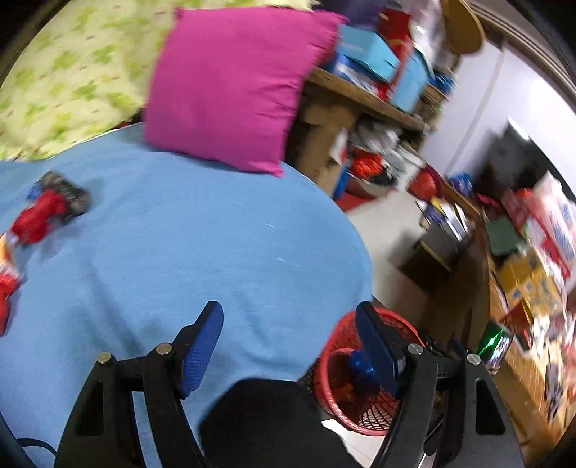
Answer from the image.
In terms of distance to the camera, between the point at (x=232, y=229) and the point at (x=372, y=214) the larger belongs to the point at (x=372, y=214).
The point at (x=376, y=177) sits 49.2in from the camera.
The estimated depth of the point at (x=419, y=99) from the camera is 40.4in.
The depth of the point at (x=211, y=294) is 9.8in.
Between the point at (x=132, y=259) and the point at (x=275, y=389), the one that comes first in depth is the point at (x=275, y=389).
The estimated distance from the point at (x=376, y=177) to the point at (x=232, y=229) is 47.0in.
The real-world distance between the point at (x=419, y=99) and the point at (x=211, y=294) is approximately 63.7in.
